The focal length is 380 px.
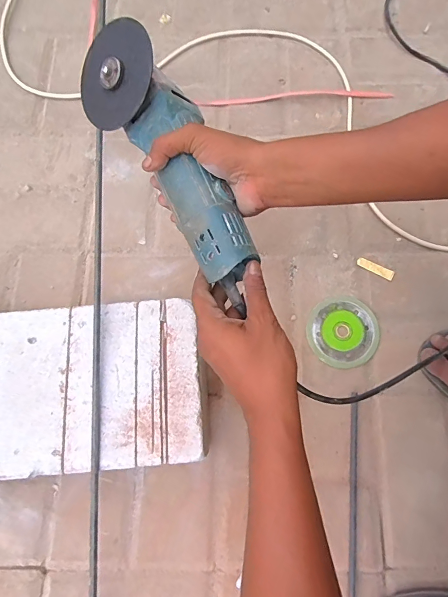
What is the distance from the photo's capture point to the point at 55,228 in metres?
0.623

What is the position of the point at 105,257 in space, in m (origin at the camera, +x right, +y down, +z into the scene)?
(-0.181, -0.066, 0.602)

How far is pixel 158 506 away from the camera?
20.13 inches

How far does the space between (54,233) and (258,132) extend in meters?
0.373

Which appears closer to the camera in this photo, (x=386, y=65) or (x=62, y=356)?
(x=62, y=356)

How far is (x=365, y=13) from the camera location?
671 millimetres

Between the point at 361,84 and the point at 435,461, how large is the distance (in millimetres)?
623

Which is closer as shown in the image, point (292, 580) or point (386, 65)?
point (292, 580)

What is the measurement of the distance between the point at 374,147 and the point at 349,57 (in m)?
0.476

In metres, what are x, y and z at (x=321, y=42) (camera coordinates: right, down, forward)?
(0.183, -0.475, 0.666)

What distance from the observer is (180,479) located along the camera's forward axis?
0.513 meters

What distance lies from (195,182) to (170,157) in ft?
0.113

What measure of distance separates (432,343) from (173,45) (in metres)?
0.684

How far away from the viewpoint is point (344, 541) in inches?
19.26

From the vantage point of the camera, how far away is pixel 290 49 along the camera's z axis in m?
0.667

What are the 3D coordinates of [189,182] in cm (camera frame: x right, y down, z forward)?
(-3.0, -10.8, 34.9)

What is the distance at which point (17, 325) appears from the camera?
0.503 meters

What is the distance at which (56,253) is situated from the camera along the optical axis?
612 millimetres

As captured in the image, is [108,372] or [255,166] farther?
[108,372]

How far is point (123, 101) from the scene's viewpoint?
360mm

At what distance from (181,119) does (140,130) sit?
0.142ft

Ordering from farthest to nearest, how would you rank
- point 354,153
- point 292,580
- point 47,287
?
point 47,287
point 354,153
point 292,580

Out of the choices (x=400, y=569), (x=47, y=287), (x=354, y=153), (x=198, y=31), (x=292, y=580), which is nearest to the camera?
(x=292, y=580)
